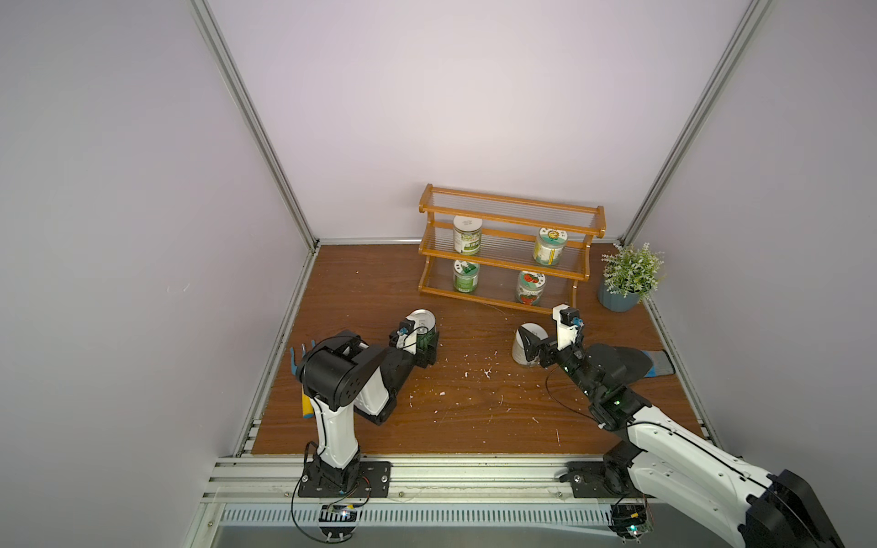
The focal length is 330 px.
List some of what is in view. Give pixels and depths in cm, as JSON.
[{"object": "yellow green lidded seed jar", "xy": [550, 245], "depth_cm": 90.4}, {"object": "white green seed can", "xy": [467, 229], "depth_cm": 91.9}, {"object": "strawberry seed can", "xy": [529, 291], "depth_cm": 98.7}, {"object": "aluminium rail frame", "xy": [426, 491], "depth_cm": 74.0}, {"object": "wooden three-tier shelf", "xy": [511, 253], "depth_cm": 99.0}, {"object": "green seed can", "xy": [466, 274], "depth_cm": 101.1}]
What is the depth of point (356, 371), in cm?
51.9
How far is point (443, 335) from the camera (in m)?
0.994
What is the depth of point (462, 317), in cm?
103.0
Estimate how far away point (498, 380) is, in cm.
89.9
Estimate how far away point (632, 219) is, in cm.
118.0
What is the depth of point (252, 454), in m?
0.800
